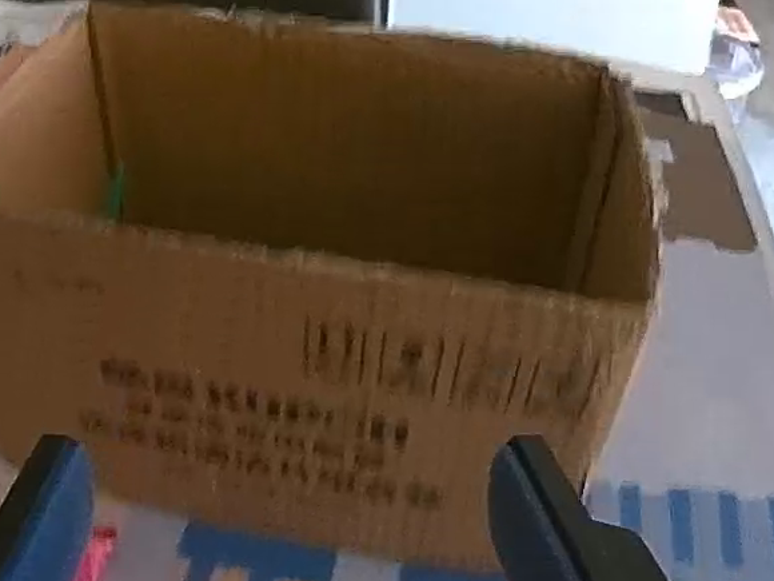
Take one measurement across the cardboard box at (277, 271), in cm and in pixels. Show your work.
True span ≈ 20.3 cm
Opposite edges: (240, 527), (314, 23)
Span in pixels = √((314 - 240)² + (527 - 23)²) = 509 px
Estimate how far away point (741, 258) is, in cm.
44.2
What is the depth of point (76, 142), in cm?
36.3
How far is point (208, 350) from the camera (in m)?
0.24
